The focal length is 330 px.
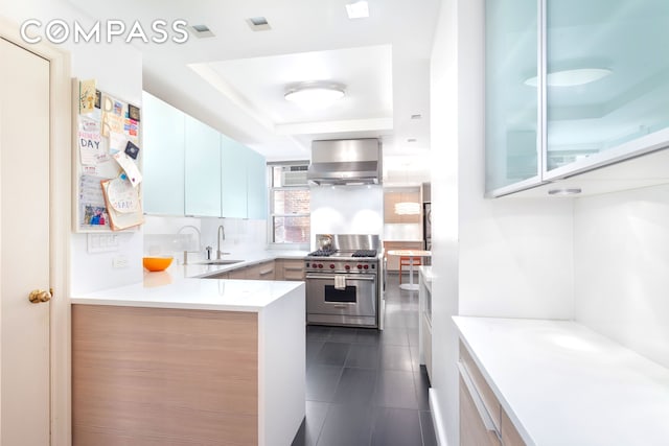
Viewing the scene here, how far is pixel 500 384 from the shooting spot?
83 centimetres

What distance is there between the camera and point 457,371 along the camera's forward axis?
1424 millimetres

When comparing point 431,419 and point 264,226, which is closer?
point 431,419

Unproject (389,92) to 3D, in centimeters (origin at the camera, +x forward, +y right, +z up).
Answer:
(329, 55, 130)

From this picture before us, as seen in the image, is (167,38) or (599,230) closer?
(599,230)

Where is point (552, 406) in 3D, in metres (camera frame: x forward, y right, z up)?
(0.73, 0.48, -0.41)

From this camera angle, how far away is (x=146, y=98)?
236cm

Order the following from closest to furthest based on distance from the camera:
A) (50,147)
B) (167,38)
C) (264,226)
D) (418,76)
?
(50,147) → (167,38) → (418,76) → (264,226)

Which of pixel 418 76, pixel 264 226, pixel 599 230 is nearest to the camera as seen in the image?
pixel 599 230

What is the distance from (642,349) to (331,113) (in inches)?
138

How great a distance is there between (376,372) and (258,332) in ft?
5.61

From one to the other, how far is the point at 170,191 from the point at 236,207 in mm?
1221

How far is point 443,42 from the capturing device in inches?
69.1

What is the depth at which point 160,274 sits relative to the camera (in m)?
2.66

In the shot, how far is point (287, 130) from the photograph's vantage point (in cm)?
430

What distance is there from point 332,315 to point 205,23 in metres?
3.39

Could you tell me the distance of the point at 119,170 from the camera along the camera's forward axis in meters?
1.96

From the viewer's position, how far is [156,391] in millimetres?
1611

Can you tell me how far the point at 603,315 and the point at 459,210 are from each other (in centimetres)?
63

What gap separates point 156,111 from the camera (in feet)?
8.04

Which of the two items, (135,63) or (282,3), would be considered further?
(135,63)

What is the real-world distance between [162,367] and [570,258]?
1.91 meters

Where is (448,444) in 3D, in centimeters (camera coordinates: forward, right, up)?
(165, 57, -111)
